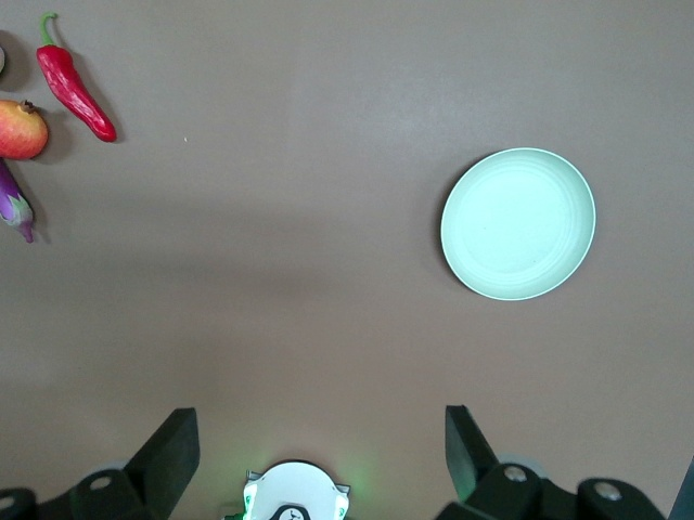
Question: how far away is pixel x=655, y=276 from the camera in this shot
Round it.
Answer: 65 centimetres.

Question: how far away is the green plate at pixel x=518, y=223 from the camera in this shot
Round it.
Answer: 63 centimetres.

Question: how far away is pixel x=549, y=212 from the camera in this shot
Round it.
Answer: 63 centimetres.

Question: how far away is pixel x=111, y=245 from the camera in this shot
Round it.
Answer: 64 centimetres.

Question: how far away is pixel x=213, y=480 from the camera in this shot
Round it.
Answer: 75 centimetres.

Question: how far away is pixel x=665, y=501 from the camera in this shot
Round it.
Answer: 75 centimetres.

